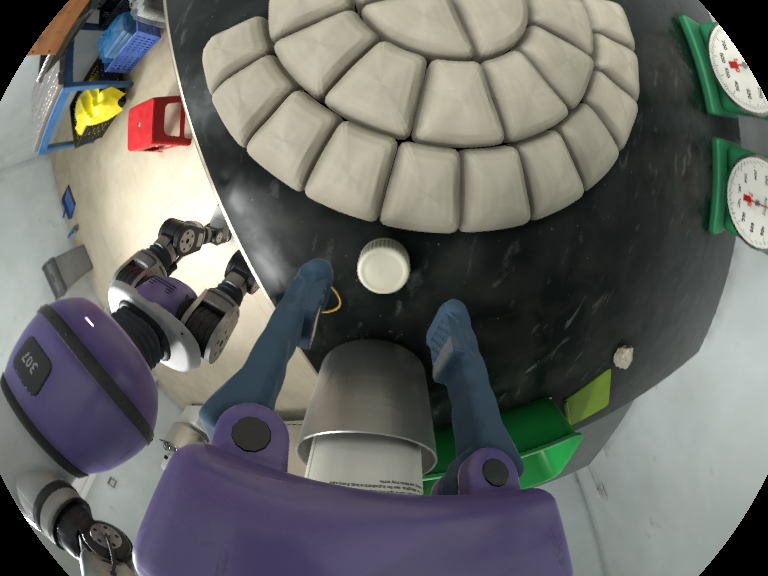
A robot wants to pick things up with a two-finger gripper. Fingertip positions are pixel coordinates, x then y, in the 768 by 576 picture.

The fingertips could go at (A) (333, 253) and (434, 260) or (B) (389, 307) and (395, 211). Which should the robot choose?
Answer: A

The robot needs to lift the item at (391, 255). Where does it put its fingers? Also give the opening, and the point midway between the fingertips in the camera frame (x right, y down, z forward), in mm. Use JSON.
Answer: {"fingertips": [[344, 259], [422, 266]], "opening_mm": 56, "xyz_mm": [0, -18, 184]}

